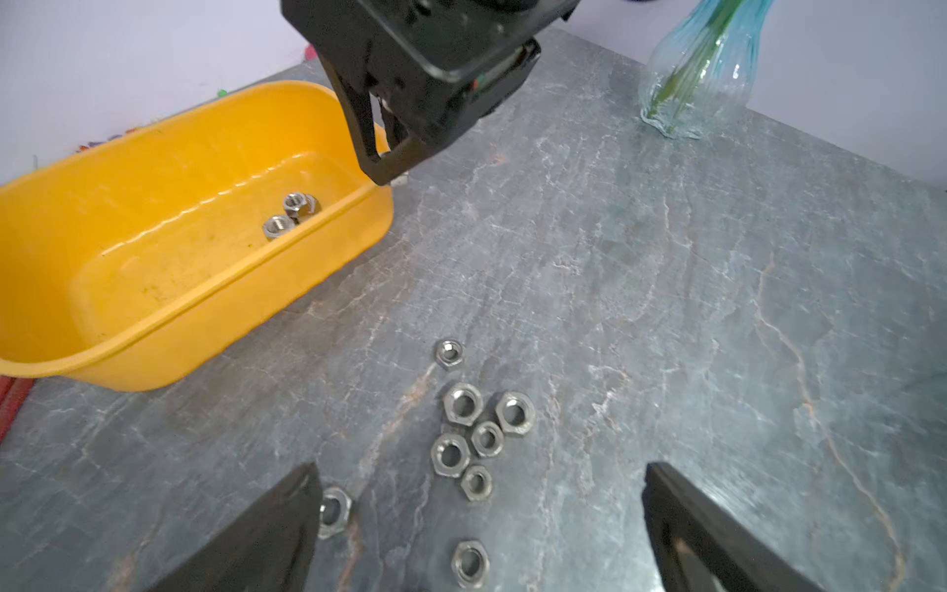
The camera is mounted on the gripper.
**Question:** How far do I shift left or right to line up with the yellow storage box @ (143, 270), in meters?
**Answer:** For the yellow storage box @ (143, 270): 0.261 m to the left.

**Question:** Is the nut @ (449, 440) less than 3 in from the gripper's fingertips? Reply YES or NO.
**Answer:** NO.

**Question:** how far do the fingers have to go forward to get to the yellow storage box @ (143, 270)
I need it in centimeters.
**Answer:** 17.6 cm or so.

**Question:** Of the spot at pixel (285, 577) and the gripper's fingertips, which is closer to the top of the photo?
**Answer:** The gripper's fingertips are nearer the top of the photo than the spot at pixel (285, 577).

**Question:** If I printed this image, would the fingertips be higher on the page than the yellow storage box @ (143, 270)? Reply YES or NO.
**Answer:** NO.

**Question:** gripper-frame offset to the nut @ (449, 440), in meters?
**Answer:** The hand-frame displacement from the fingertips to the nut @ (449, 440) is 0.017 m to the left, 0.077 m down and 0.078 m forward.

